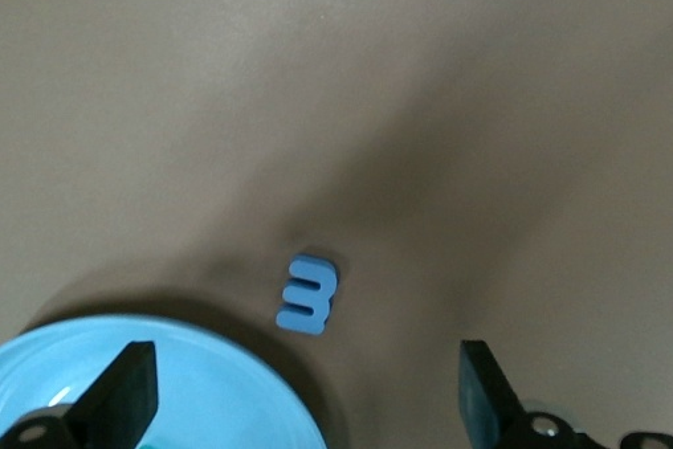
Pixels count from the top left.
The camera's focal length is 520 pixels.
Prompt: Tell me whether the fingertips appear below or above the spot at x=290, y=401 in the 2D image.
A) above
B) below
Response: A) above

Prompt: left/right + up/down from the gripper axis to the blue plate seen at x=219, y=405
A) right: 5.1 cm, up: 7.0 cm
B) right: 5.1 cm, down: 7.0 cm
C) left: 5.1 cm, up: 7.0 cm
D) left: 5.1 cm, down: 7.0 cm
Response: D) left: 5.1 cm, down: 7.0 cm

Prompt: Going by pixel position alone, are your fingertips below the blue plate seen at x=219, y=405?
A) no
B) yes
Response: A) no

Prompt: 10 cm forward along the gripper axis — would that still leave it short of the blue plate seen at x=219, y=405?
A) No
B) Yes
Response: A) No

